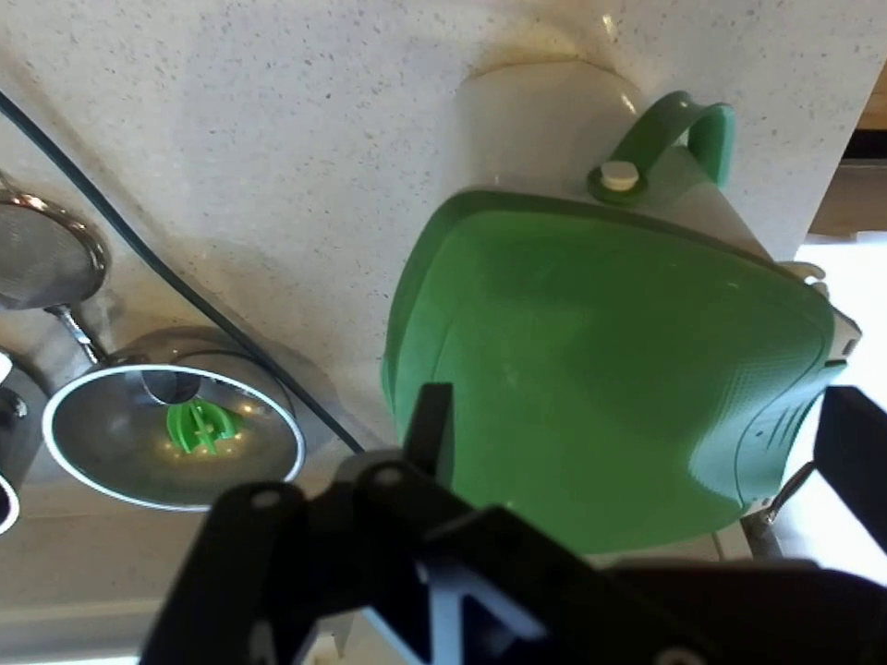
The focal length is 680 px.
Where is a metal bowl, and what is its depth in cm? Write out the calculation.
Pixel: (104, 426)
Endpoints: (61, 464), (280, 385)
Size in pixels = √((280 - 61)² + (464 - 385)²) = 233 px
Actual size ≈ 18.9 cm
Depth = focal length × actual size / size in pixels = 680 × 18.9 / 233 = 55.2 cm
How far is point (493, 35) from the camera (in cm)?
42.3
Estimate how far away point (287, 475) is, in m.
0.601
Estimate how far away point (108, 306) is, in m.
0.542
